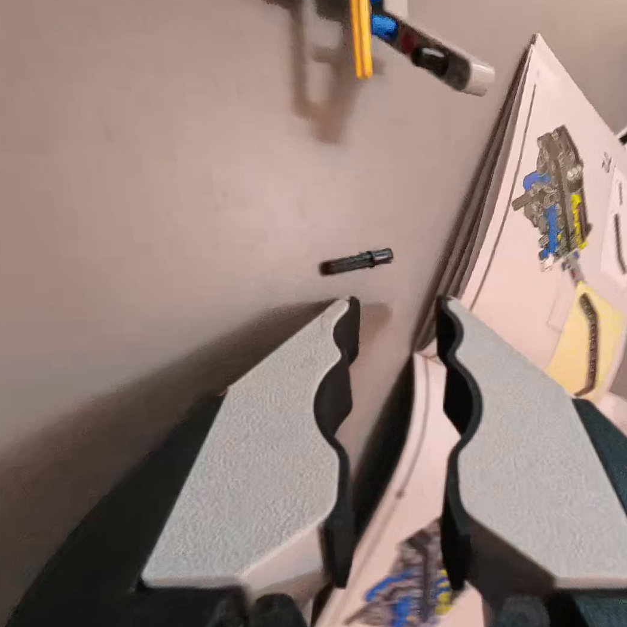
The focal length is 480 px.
distance from camera to point <306, 342> ... 11.2 centimetres
additional distance point <574, 22> beyond point <134, 281> ... 6.3 centimetres
camera depth of point <260, 494> ... 7.5 centimetres
point <196, 272> range from camera ... 13.8 centimetres
